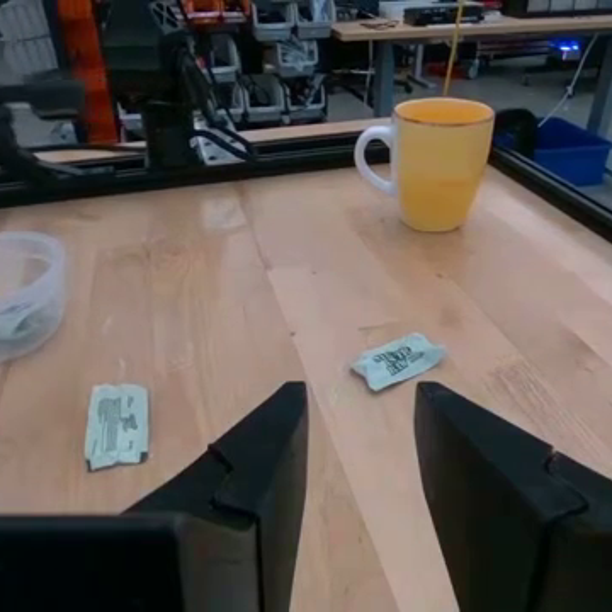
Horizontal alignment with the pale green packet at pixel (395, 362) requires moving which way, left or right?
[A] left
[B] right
B
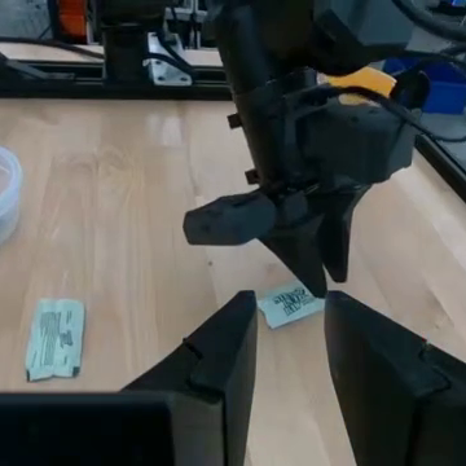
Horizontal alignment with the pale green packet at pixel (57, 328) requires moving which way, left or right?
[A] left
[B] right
A
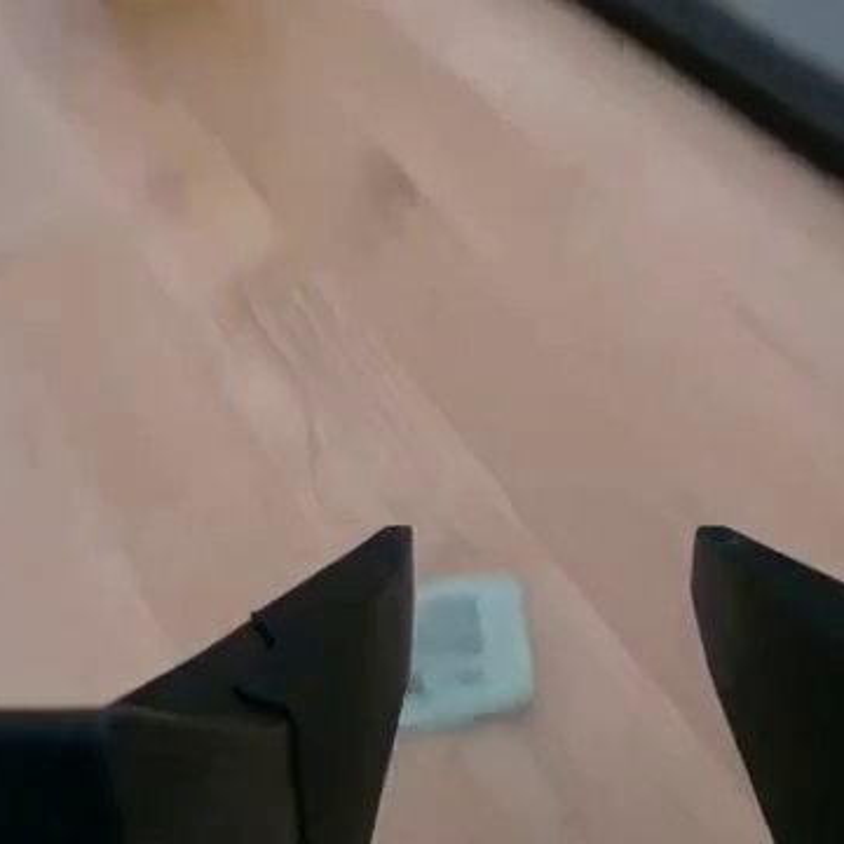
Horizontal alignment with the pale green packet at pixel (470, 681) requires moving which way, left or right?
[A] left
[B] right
A
